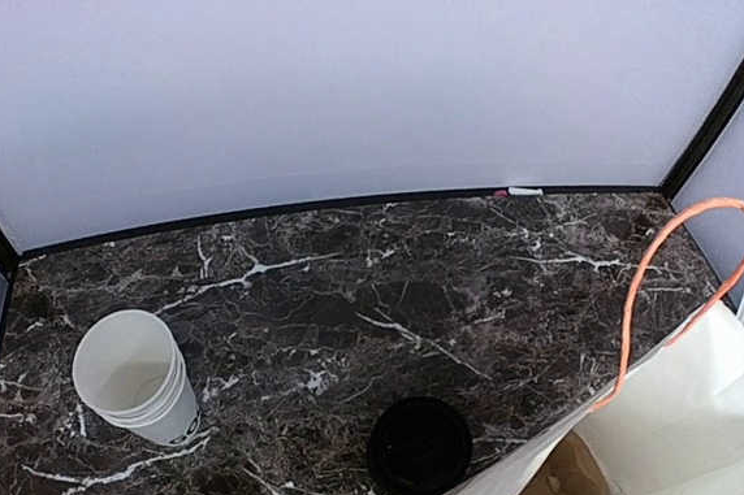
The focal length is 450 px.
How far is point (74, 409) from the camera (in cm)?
40.9
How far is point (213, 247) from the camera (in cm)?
53.9
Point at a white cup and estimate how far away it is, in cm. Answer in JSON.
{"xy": [128, 367], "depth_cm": 31.7}
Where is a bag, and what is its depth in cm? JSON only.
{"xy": [683, 438], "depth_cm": 27.6}
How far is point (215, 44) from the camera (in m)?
0.38
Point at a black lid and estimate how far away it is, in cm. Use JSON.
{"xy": [420, 447], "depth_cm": 38.8}
